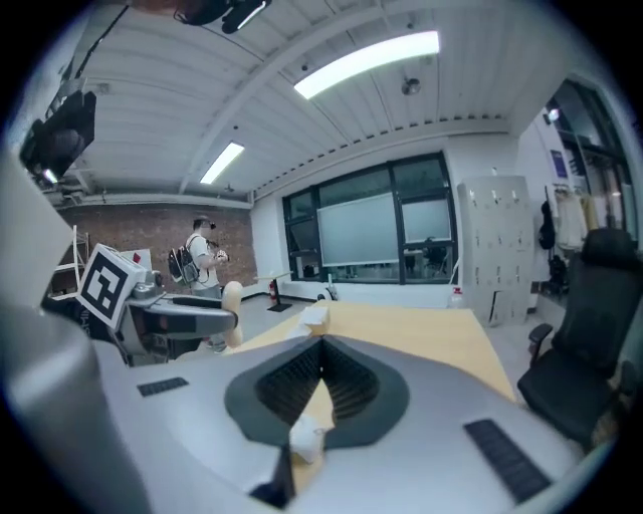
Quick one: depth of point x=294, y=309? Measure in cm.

290.1 cm

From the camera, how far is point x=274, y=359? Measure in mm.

69 mm

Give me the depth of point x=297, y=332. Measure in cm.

65.1 cm

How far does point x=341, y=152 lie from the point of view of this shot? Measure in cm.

234.8 cm

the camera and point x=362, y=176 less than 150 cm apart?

No

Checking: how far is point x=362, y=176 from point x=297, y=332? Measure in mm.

2948 mm

